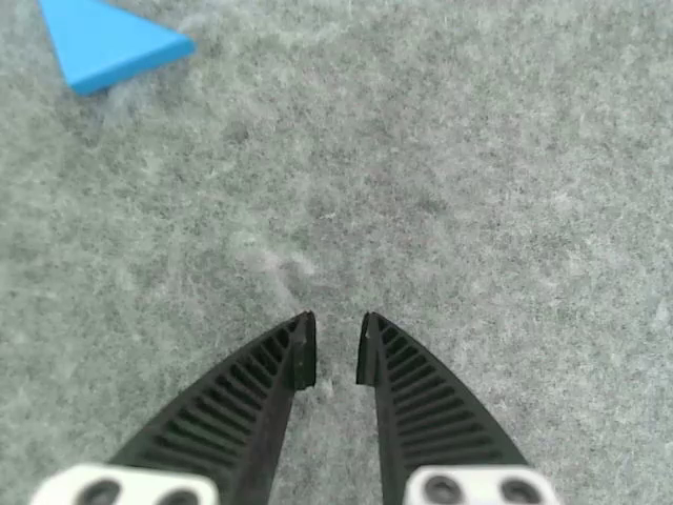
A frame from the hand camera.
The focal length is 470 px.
Input: If you stretched a string from pixel (425, 82) straight to pixel (580, 143), how long would it be (m)?
Output: 0.065
Input: Now determine: pixel (196, 219) or pixel (580, 143), which is farther from the camera?
Output: pixel (580, 143)
Input: From this vantage point, how far off is pixel (425, 82) (m)?
Output: 0.169
Input: I want to know how far pixel (437, 184) is from the camera. Measure in m.
Output: 0.165
